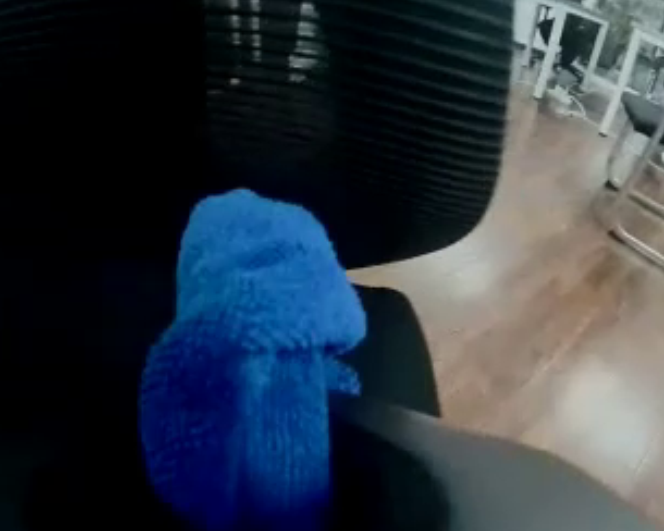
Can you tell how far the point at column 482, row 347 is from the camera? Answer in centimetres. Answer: 81.0
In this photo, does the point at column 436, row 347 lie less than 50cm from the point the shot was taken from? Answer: nope
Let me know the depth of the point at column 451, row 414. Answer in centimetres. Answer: 68.9
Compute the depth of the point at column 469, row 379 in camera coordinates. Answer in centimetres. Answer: 74.8
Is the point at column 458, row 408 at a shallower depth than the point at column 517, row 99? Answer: yep
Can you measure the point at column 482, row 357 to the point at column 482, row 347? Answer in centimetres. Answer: 3.0
